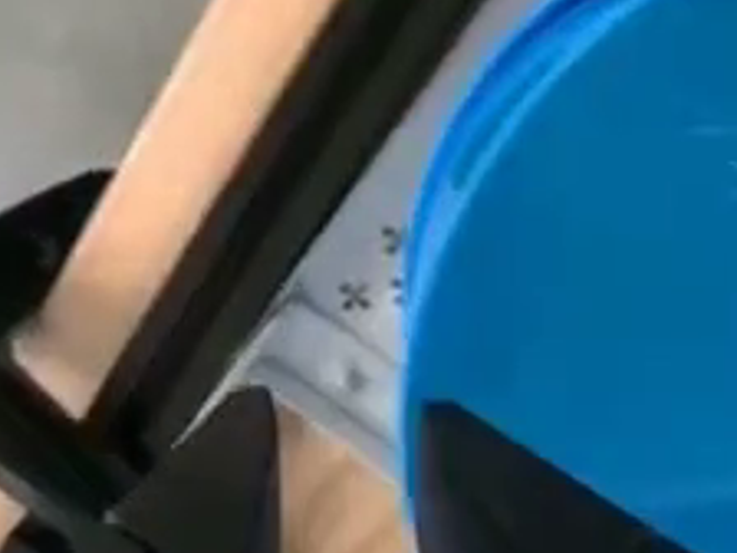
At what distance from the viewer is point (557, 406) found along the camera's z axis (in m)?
0.184

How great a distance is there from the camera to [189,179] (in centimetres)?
21.7

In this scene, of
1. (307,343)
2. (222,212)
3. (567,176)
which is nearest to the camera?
(567,176)

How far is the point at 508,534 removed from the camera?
7.7cm

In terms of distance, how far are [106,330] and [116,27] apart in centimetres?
91.0

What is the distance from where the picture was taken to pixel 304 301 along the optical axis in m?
0.222

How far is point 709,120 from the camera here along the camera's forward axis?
0.560 feet

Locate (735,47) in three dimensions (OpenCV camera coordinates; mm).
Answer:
(54, -34, 165)

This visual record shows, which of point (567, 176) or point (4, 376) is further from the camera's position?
point (4, 376)

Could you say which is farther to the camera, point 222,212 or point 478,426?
point 222,212

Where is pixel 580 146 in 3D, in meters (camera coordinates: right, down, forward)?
(0.032, -0.020, 0.167)

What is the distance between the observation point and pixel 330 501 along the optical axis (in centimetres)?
24.4

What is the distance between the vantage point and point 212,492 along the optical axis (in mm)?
80

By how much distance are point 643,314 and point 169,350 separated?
9.3 centimetres

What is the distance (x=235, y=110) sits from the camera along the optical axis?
21.0 centimetres

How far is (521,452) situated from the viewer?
0.093 metres

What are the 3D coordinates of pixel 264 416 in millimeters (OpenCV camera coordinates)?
(-10, 13, 99)

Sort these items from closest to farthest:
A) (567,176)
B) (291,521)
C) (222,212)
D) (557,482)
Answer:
(557,482) < (567,176) < (222,212) < (291,521)

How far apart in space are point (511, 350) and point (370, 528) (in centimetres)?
8.5

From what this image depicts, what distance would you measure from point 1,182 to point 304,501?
3.332ft

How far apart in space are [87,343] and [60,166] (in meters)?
0.957

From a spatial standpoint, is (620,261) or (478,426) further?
(620,261)

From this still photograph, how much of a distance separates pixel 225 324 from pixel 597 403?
7.3 cm
